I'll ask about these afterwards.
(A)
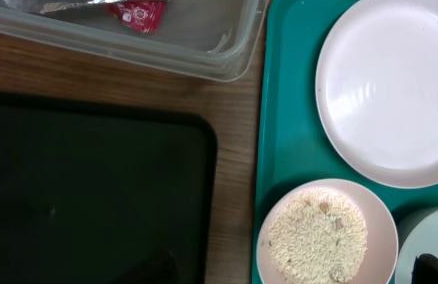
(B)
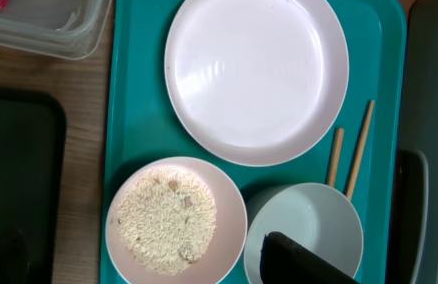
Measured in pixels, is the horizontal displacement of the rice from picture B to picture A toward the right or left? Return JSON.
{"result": "right"}

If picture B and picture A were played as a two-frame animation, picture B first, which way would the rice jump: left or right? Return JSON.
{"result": "right"}

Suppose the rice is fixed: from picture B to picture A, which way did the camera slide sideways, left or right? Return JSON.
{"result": "left"}

